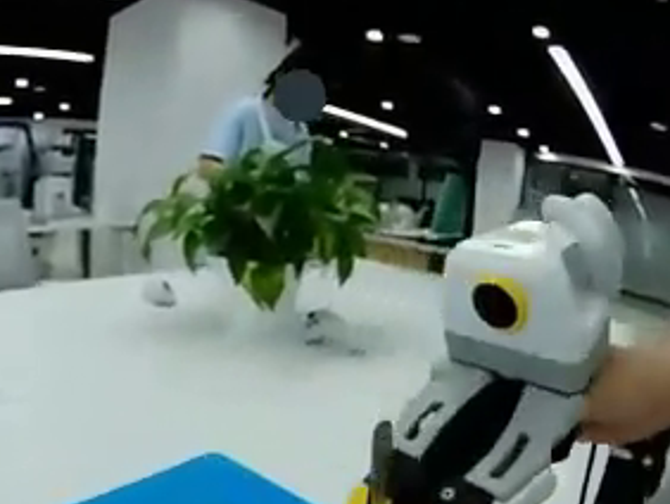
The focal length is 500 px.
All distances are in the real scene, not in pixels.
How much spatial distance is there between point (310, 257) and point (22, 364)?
45.2 cm

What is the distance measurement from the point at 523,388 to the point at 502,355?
0.067 ft

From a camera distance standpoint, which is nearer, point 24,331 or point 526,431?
point 526,431

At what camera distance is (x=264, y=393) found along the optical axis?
59.6cm

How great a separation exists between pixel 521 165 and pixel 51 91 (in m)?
4.956

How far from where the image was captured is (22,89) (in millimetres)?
4303

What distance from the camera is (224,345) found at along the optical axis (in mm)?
757

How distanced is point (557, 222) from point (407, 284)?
4.352 ft

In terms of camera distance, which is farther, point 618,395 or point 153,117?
point 153,117

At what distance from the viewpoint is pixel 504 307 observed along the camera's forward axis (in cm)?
20.4

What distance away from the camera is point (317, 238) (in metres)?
0.764

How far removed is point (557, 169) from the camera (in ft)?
16.437

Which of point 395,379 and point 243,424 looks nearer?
point 243,424

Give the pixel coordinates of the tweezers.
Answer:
[376, 467]

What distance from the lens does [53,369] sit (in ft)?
1.897

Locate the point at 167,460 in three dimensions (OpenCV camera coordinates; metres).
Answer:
(-0.152, 0.188, 0.411)

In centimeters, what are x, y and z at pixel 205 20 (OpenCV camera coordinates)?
(-80.6, -164.0, 313.8)

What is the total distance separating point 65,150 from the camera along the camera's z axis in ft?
15.014
